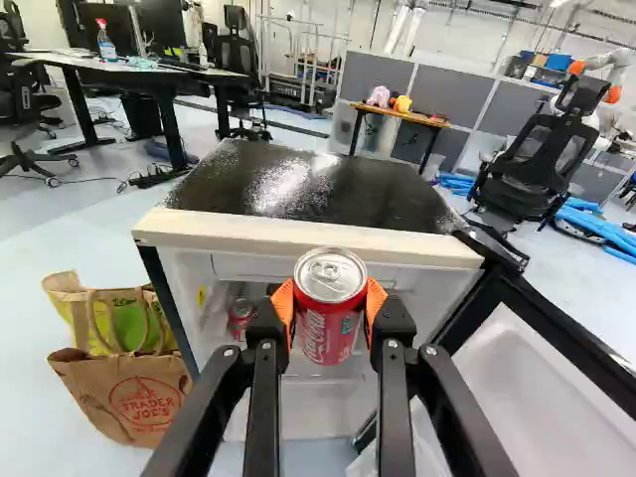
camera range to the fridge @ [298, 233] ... 11.6 inches
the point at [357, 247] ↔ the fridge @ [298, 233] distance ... 2.9 inches
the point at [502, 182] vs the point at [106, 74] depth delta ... 19.3 inches
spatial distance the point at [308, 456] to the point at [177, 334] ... 25.7 inches
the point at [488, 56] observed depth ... 230.0 inches
